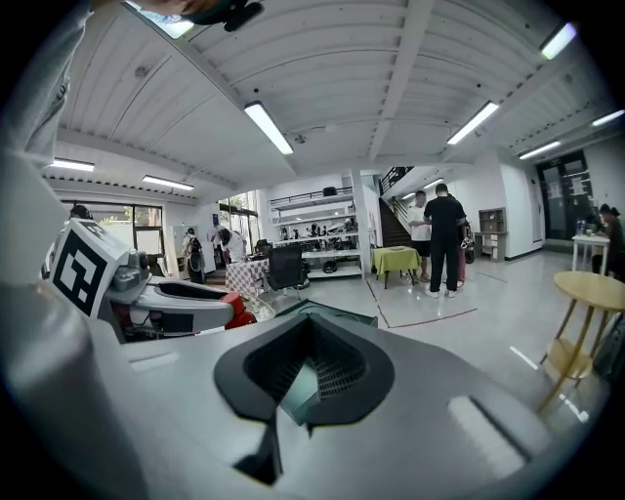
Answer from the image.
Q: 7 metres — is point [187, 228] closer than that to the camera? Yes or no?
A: yes
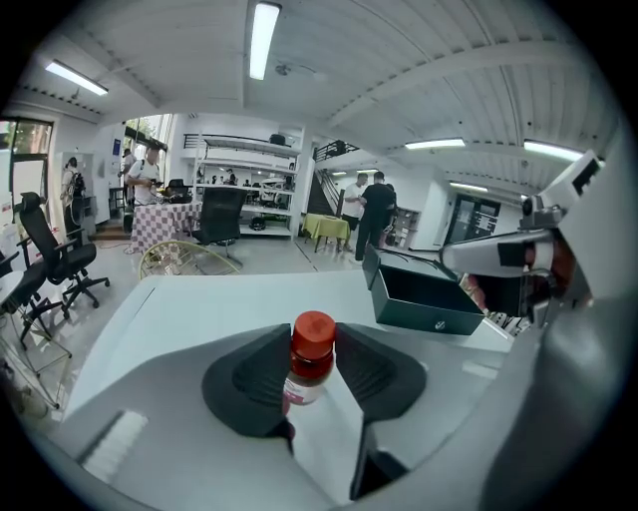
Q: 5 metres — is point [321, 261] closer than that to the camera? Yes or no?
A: yes
